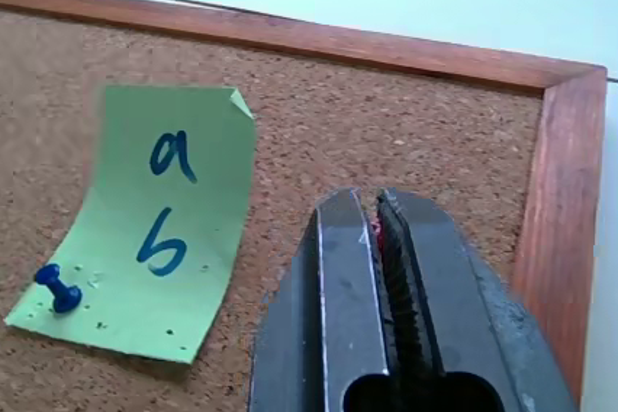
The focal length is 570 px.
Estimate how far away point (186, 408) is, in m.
0.123
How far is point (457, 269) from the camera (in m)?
0.072
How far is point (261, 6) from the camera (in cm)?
24.4
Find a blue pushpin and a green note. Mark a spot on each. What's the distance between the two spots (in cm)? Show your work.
Blue pushpin: at (54, 287), depth: about 13.7 cm
Green note: at (144, 222), depth: about 15.5 cm
Gap in the image plane: about 2.2 cm
Depth gap = 15.5 - 13.7 = 1.8 cm
Total distance = sqrt(gap in the image plane^2 + depth gap^2) = sqrt(2.2^2 + 1.8^2) = 2.8 cm
